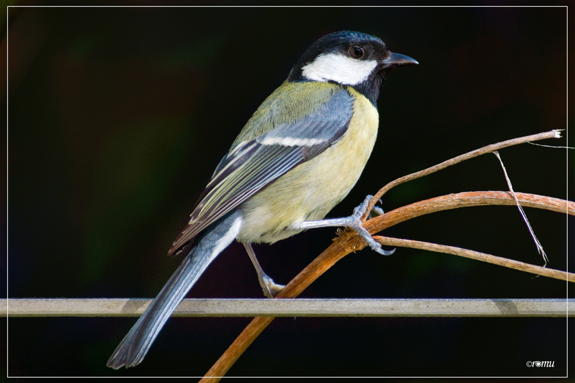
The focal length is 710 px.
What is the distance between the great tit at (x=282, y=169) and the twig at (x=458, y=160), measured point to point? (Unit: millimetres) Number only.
64
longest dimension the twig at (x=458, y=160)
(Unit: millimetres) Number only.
61
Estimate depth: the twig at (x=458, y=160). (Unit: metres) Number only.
0.200
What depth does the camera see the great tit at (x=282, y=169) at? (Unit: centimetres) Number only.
23.9
